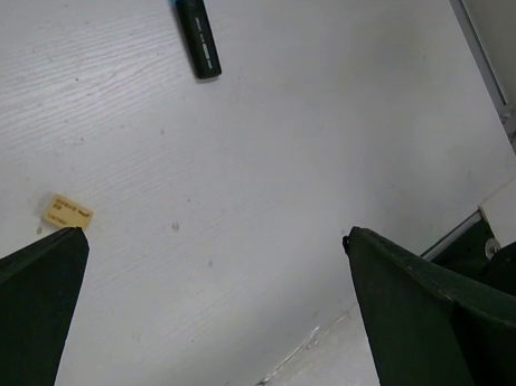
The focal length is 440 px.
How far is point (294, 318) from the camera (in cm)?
41.6
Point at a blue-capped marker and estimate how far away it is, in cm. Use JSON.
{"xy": [191, 13], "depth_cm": 39.4}
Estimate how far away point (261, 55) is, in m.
0.438
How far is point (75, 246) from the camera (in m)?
0.141
